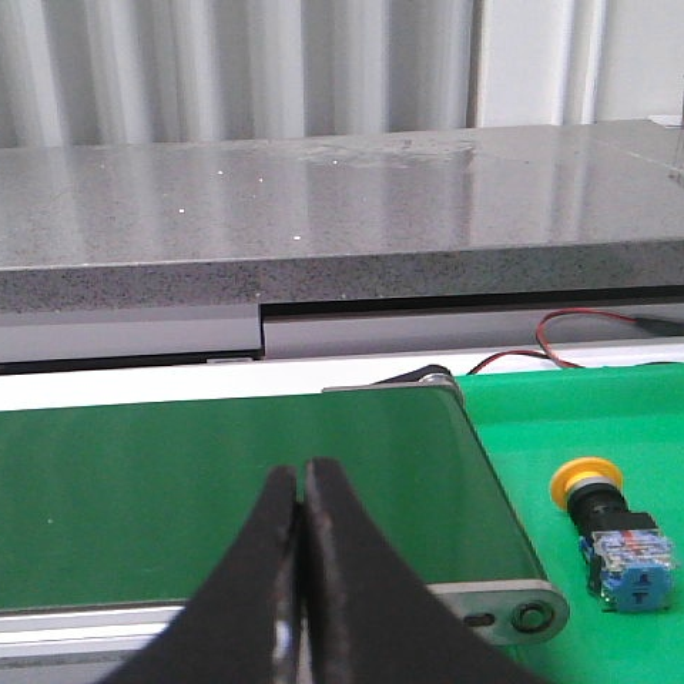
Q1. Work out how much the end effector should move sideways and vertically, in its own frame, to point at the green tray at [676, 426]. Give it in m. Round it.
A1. 0.24 metres right, then 0.15 metres down.

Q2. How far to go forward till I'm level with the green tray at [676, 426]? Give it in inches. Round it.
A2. 12 inches.

